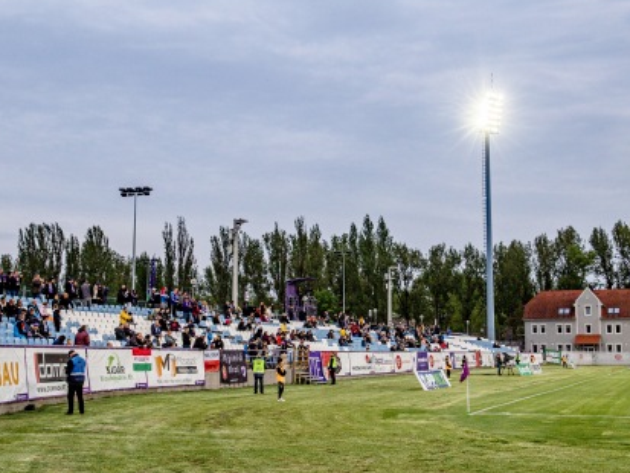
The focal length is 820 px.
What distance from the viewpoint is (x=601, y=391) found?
37.8m

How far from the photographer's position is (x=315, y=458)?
1536cm

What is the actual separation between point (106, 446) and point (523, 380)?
124 ft

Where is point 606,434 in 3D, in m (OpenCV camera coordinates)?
(6.85, 4.65, 19.50)

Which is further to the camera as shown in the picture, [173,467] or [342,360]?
[342,360]

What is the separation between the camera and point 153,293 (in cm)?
4846

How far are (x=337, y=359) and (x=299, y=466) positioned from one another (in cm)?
3258

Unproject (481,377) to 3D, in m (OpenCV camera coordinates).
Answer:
(11.02, 9.38, 54.84)

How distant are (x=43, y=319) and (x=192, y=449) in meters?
20.0

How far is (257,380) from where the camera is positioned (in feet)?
116

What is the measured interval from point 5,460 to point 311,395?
2066 cm

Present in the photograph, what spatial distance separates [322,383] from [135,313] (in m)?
11.0

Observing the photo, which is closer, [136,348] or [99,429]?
[99,429]

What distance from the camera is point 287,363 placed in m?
46.0

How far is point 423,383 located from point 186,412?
15.7m

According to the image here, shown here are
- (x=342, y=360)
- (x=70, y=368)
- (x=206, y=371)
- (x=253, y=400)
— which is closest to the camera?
(x=70, y=368)

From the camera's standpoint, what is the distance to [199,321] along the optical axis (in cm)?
4922

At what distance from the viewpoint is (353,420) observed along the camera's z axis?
23121 millimetres

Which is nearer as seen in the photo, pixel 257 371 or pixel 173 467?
pixel 173 467

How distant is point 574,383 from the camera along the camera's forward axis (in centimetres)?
4607

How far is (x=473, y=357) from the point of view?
7756 cm

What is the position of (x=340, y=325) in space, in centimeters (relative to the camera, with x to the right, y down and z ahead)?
(217, 753, 6929)

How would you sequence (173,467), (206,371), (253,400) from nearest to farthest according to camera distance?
1. (173,467)
2. (253,400)
3. (206,371)
